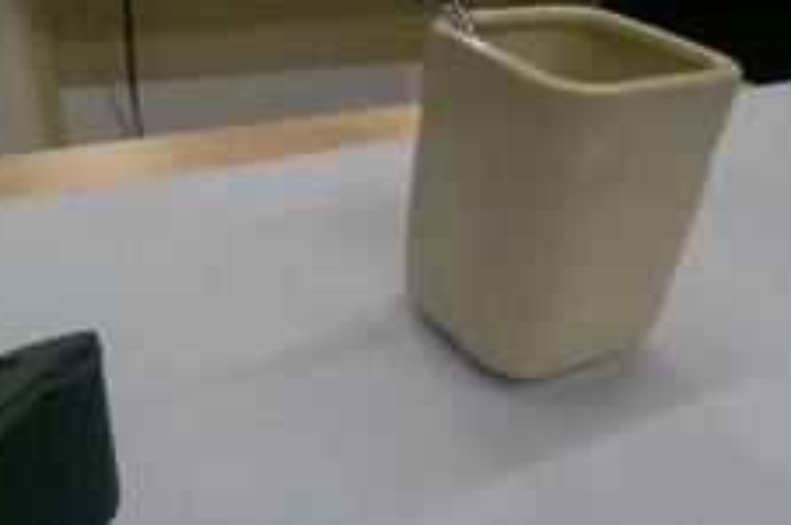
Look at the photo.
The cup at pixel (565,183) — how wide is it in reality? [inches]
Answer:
3.8in
